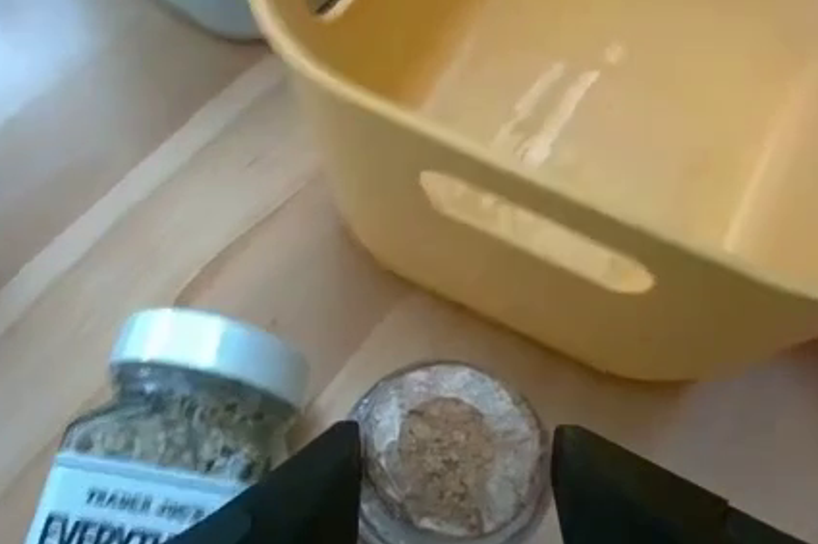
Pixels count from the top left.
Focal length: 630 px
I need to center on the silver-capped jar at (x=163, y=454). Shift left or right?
Left.

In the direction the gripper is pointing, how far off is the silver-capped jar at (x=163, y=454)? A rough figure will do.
0.01 meters.

